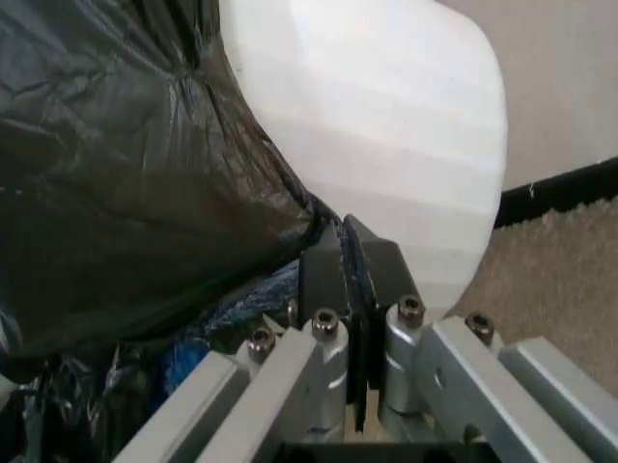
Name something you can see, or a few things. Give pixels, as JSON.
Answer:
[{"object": "trash bin", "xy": [386, 135]}]

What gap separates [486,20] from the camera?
370 mm
